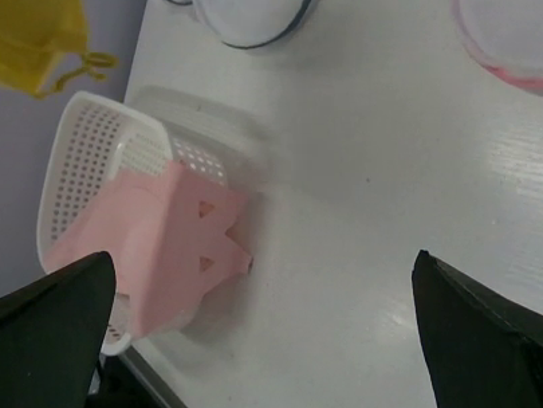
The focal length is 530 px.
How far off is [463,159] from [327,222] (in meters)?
0.127

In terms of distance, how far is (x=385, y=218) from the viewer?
388 mm

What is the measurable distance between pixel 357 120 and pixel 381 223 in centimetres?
8.9

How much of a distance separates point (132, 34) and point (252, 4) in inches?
13.81

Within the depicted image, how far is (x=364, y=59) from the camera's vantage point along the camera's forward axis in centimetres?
42.3

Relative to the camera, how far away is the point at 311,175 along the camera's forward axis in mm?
454

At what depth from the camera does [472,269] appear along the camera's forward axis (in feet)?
1.084

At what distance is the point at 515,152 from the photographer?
0.318 metres

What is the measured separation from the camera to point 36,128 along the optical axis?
0.758 metres

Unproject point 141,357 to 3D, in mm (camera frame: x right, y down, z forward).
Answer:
(-159, 188, 646)

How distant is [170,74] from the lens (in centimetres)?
67.9

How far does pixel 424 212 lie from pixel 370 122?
89mm

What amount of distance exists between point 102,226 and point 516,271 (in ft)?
1.724

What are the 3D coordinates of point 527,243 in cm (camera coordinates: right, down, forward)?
(15.1, 2.3, 30.6)

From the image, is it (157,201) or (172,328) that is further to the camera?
(172,328)

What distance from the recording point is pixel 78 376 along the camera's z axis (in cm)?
12.5

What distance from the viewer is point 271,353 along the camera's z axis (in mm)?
466

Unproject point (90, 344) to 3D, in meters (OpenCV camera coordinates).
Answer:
(-0.045, 0.035, 0.132)

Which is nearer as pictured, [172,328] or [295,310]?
[295,310]

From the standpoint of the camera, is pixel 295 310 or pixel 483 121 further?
pixel 295 310

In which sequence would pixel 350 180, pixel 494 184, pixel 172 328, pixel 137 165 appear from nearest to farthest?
pixel 494 184
pixel 350 180
pixel 172 328
pixel 137 165

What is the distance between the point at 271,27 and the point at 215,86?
4.52 inches

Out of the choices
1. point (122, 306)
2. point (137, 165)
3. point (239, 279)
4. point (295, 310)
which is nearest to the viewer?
point (295, 310)
